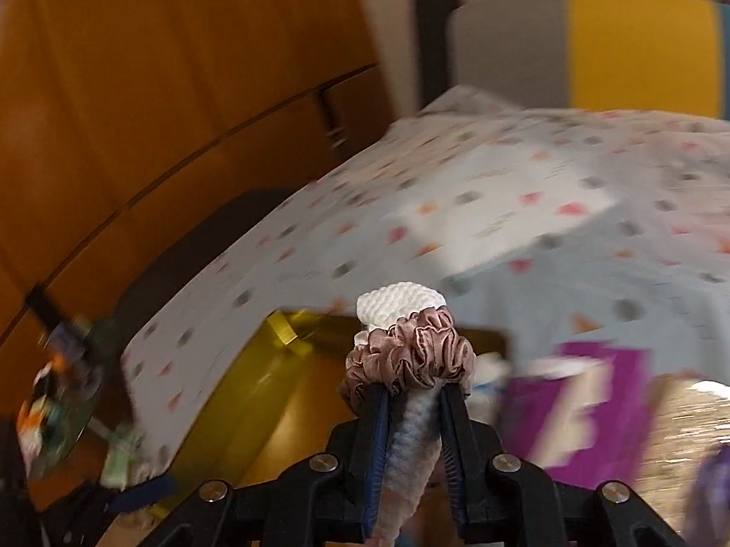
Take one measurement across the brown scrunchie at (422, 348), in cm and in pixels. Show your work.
Physical size ≈ 4.4 cm
Opposite edges: (346, 369), (470, 345)
Size in the image = √((470 - 346)² + (369 - 345)²) = 126 px
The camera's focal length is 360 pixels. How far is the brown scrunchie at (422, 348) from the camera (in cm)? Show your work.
Depth = focal length × physical size / size in the image = 360 × 4.4 / 126 = 12.6 cm
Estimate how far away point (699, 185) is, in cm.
46.0
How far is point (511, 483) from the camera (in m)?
0.070
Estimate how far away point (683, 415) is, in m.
0.159
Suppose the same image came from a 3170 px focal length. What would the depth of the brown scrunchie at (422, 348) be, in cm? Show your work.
Depth = focal length × physical size / size in the image = 3170 × 4.4 / 126 = 110.7 cm
